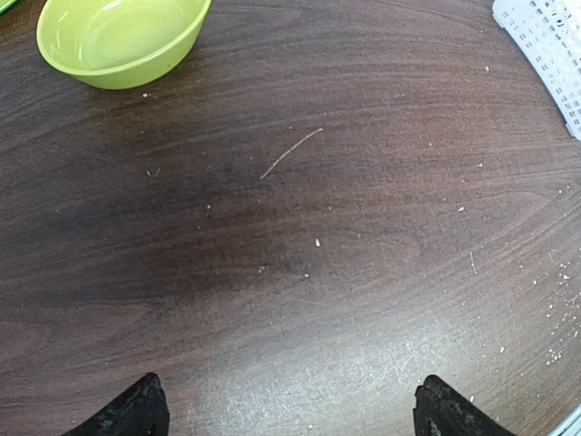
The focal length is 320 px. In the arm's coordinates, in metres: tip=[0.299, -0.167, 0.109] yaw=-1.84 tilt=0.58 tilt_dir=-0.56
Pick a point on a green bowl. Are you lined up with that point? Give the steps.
Green bowl: pixel (110, 38)
Going straight down, the gripper lands at: (260, 336)
Offset right in the picture ~ -0.116 m
Offset up in the picture ~ 0.198 m
Picture right, in the arm's axes = (cos(yaw), sin(yaw)) = (cos(-1.84), sin(-1.84)) = (-0.266, -0.964)
Picture up, in the arm's axes = (-sin(yaw), cos(yaw)) = (0.964, -0.266)
Move = offset right * picture right + offset up * picture up = -0.116 * (-0.266, -0.964) + 0.198 * (0.964, -0.266) = (0.222, 0.059) m
Goal = tip + move = (0.299, -0.167) + (0.222, 0.059) = (0.521, -0.108) m
Length of the move = sqrt(0.222**2 + 0.059**2) = 0.230 m
Lined up (within 0.02 m)? 0.230 >= 0.02, so no
